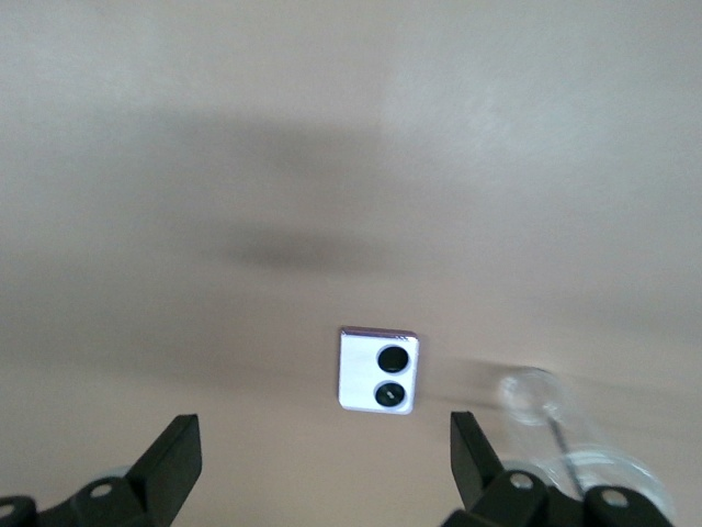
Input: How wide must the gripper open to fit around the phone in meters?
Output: 0.078 m.
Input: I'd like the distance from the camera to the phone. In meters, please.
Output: 0.421 m.
